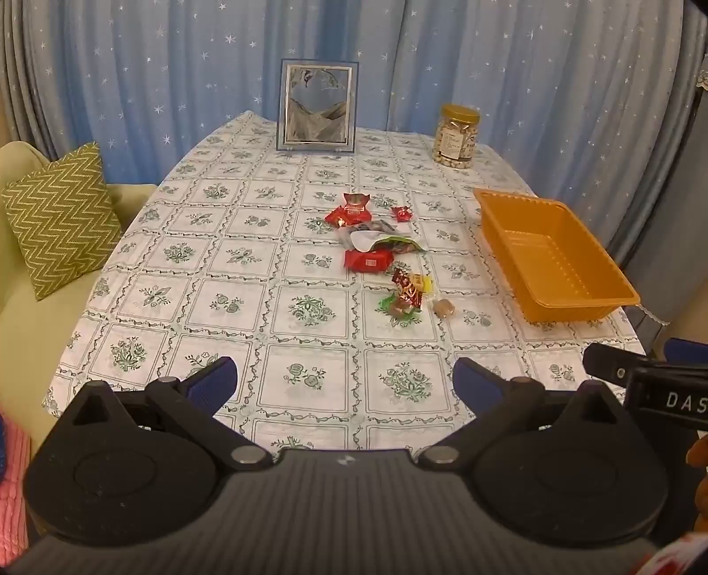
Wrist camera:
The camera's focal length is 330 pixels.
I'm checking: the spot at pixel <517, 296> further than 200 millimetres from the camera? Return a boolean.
true
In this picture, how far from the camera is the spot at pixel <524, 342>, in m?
Somewhere near 0.360 metres.
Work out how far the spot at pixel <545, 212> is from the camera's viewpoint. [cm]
52.3 centimetres, roughly.
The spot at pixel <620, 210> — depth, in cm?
It's 102.5 centimetres away.
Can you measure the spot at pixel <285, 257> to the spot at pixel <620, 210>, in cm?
They're about 140.7 centimetres apart.
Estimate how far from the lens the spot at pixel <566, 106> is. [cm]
Close to 80.9 centimetres.
